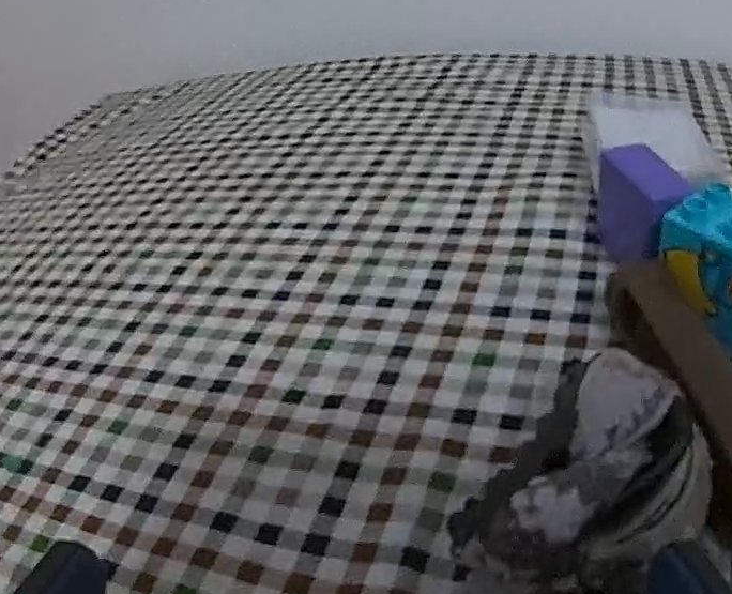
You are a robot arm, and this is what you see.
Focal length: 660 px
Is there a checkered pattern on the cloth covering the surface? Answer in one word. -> Yes
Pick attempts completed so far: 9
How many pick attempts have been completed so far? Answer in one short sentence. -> 9 pick attempts have been completed so far.
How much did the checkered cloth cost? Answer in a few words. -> Can't tell from the photo
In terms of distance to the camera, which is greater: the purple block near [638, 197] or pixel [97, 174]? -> pixel [97, 174]
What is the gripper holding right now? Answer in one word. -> Nothing
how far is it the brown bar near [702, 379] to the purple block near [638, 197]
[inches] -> 3.0
